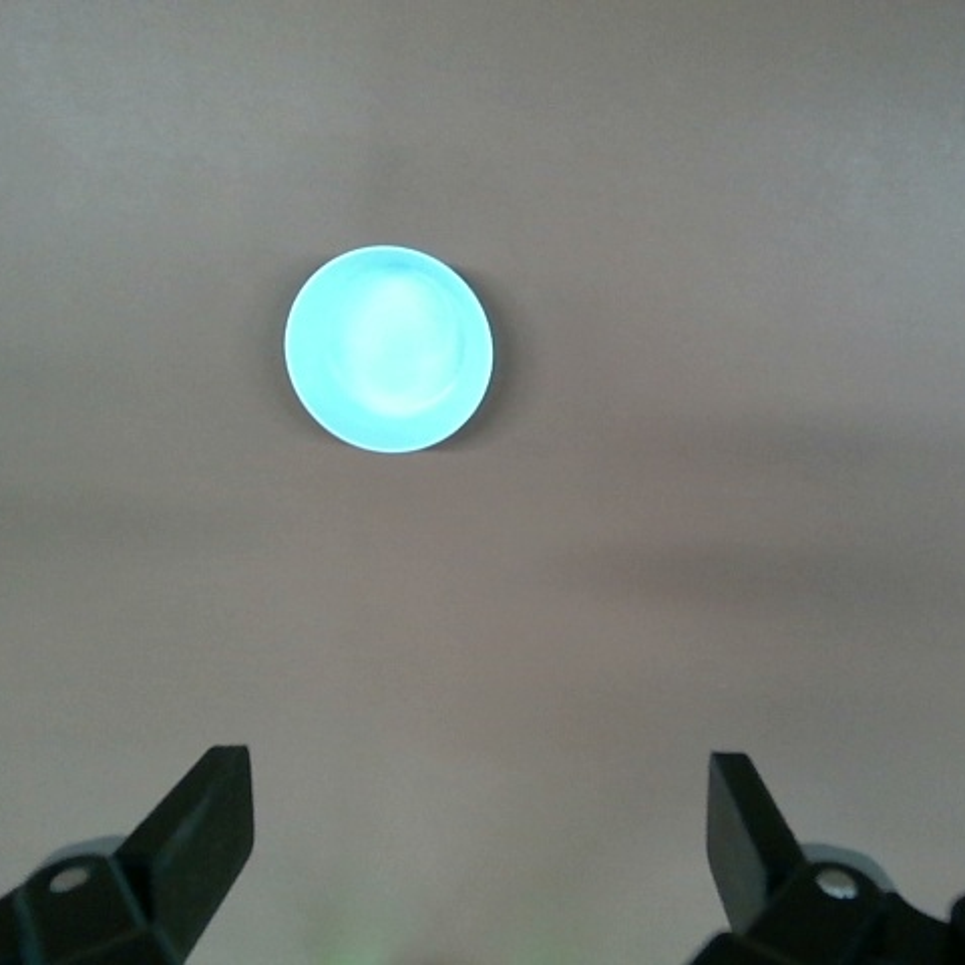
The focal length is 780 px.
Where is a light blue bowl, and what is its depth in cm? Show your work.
Pixel: (389, 348)
Edge pixels: (284, 349), (493, 349)
Size in pixels = 493 - 284 = 209 px
Real size ~ 12.2 cm
Distance = focal length * real size / size in pixels = 780 * 12.2 / 209 = 45.5 cm
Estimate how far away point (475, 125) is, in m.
0.46
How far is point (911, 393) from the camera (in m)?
0.52
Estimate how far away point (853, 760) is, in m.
0.60
